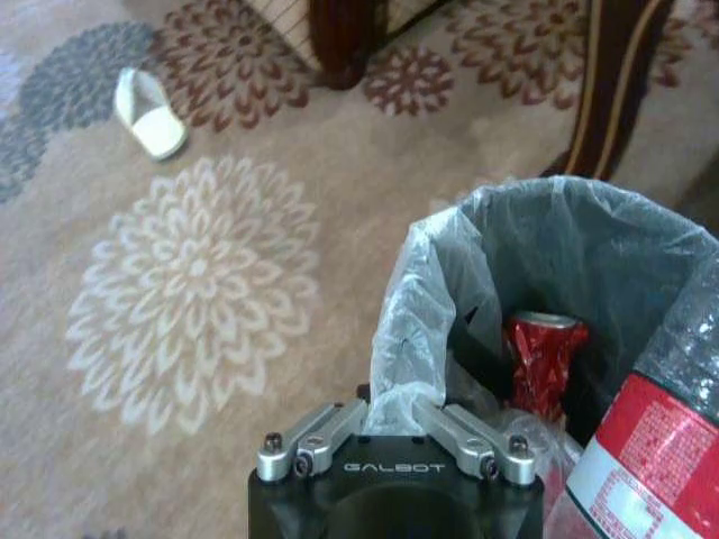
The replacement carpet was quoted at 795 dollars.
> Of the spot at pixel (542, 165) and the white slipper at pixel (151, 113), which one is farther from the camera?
the white slipper at pixel (151, 113)
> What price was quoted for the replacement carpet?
The replacement carpet was quoted at 795 dollars.
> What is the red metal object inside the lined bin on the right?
A crushed drink can
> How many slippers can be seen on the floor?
There is one slipper on the floor.
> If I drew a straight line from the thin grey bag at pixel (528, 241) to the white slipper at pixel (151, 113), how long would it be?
about 937 mm
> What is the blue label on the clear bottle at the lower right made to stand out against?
The label on that bottle is not blue; it is red and white.
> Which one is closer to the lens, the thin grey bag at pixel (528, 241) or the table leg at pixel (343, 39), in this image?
the thin grey bag
